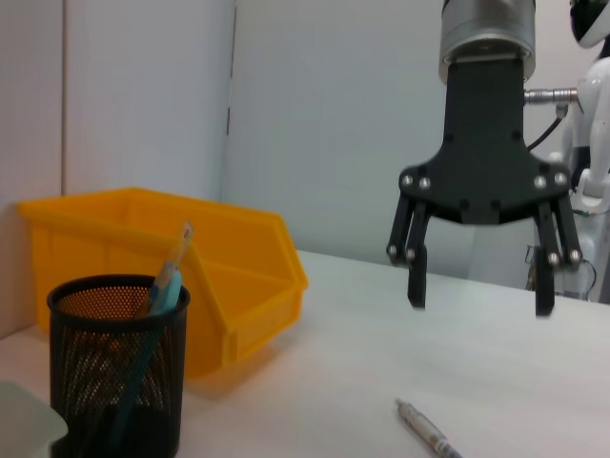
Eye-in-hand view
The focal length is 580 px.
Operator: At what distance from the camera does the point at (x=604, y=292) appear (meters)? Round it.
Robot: 1.87 m
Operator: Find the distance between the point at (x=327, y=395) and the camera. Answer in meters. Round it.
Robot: 0.46 m
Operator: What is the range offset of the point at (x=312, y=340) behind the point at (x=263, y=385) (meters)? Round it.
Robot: 0.09 m
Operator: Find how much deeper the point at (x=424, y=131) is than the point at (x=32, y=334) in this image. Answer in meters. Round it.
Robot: 0.29 m
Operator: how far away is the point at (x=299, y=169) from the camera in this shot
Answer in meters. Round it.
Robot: 0.89 m
